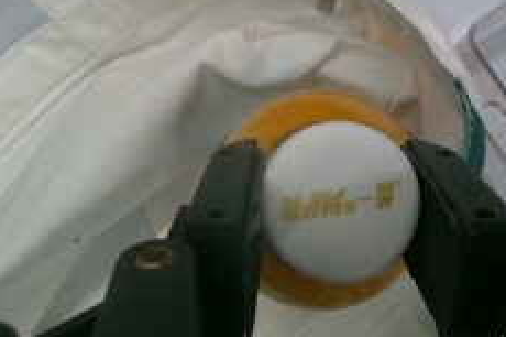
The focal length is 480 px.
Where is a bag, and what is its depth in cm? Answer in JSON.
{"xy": [47, 175], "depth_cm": 19.0}
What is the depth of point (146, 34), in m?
0.241
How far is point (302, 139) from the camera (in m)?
0.091
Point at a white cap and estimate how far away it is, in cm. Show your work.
Pixel: (339, 177)
Endpoints: (341, 122), (341, 283)
Span in the image = 283 − 122 = 161 px
Real span ≈ 3.0 cm
Distance from the camera = focal length × real span ÷ span in the image = 480 × 3.0 ÷ 161 = 8.9 cm
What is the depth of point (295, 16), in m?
0.228
